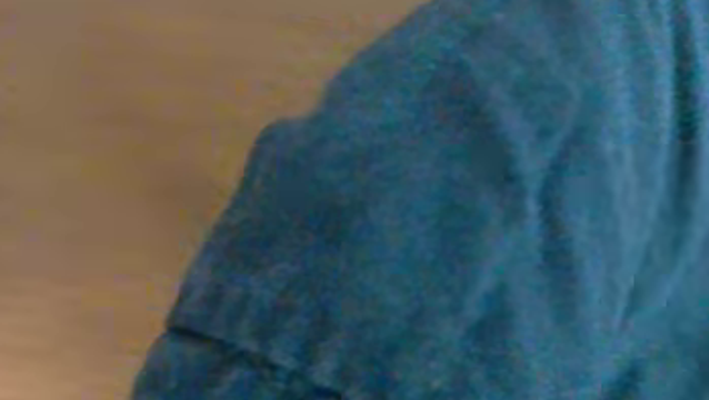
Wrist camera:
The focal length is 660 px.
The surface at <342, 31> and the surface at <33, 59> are 3.1 in apart.
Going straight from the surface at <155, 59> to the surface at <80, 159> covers 1.3 in.
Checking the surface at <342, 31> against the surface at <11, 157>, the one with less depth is the surface at <11, 157>.
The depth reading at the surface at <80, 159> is 6.9 in.
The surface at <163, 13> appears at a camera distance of 7.5 in.
